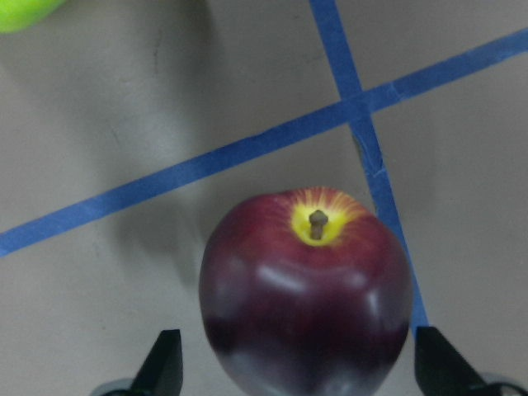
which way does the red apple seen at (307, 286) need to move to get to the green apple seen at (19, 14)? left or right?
Left.
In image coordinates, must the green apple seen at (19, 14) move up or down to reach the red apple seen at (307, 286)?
Down.
